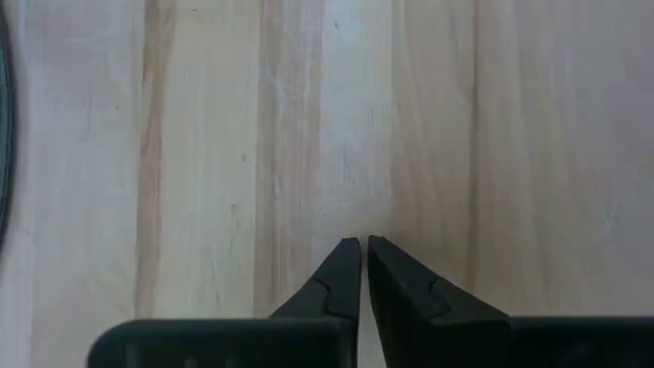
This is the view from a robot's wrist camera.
[request] Find the depth of the surface at (627, 161).
[A] 10 centimetres [B] 5 centimetres [C] 20 centimetres [D] 2 centimetres
[reply] [A]
[request] So how far away from us is the surface at (263, 201) in this picture?
[A] 11 centimetres [B] 6 centimetres [C] 3 centimetres [D] 23 centimetres
[reply] [A]
[request] Distance from the surface at (293, 84) to the surface at (334, 188)? Round it.
[reply] 4 centimetres
[request] What's the 3D distance the surface at (263, 201) to the surface at (627, 161)?
[A] 11 centimetres [B] 6 centimetres
[reply] [A]
[request] Need depth of the surface at (35, 318) from the camera.
[A] 13 centimetres [B] 21 centimetres
[reply] [A]
[request] Determine the distance from the surface at (35, 318) to the surface at (283, 81).
[A] 9 centimetres [B] 5 centimetres [C] 13 centimetres [D] 21 centimetres
[reply] [C]
[request] What's the depth to the surface at (293, 84)?
[A] 6 centimetres [B] 11 centimetres [C] 21 centimetres [D] 3 centimetres
[reply] [B]
